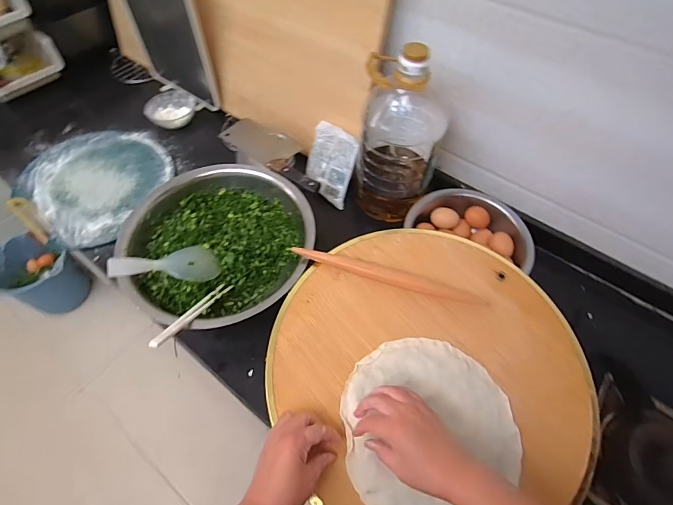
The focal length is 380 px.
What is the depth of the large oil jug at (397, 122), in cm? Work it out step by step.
Opposite edges: (413, 41), (394, 223)
Actual span across the view ≈ 34.7 cm
Apparent span = √((413 − 394)² + (223 − 41)²) = 183 px
Depth = focal length × actual span ÷ apparent span = 380 × 34.7 ÷ 183 = 72.1 cm
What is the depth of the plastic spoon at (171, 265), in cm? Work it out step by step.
Opposite edges: (107, 263), (220, 263)
Actual span across the view ≈ 19.7 cm
Apparent span = 220 − 107 = 113 px
Depth = focal length × actual span ÷ apparent span = 380 × 19.7 ÷ 113 = 66.2 cm
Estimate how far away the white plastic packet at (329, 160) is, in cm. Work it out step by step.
Opposite edges: (339, 127), (322, 196)
Actual span across the view ≈ 15.5 cm
Apparent span = √((339 − 322)² + (196 − 127)²) = 71 px
Depth = focal length × actual span ÷ apparent span = 380 × 15.5 ÷ 71 = 83.0 cm
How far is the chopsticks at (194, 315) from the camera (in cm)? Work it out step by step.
Opposite edges: (151, 348), (227, 285)
Actual span across the view ≈ 15.8 cm
Apparent span = √((227 − 151)² + (348 − 285)²) = 99 px
Depth = focal length × actual span ÷ apparent span = 380 × 15.8 ÷ 99 = 60.6 cm
